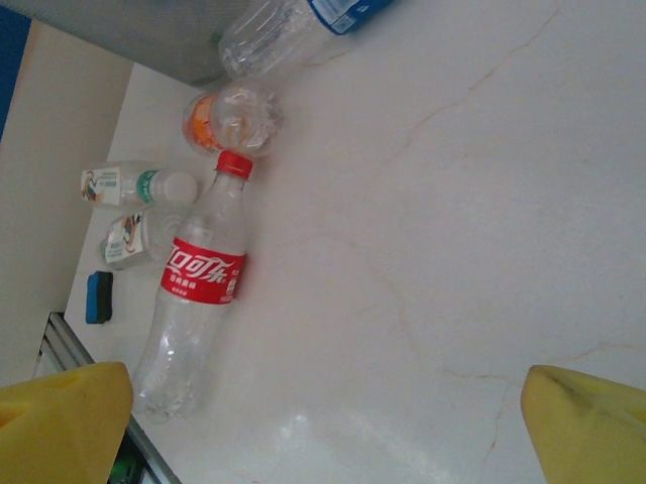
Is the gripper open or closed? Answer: The gripper is open, with its yellow fingers spread wide apart.
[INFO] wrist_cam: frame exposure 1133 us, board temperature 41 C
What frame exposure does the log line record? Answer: 1133 us
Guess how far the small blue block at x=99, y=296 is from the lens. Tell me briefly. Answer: The range from the camera to the small blue block at x=99, y=296 is 53.1 centimetres.
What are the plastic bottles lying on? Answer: A white surface with faint cracks or veins
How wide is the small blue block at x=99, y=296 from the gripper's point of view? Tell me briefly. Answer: Measured across, the small blue block at x=99, y=296 comes to 3.6 centimetres.
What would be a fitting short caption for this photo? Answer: Empty plastic bottles on a white surface
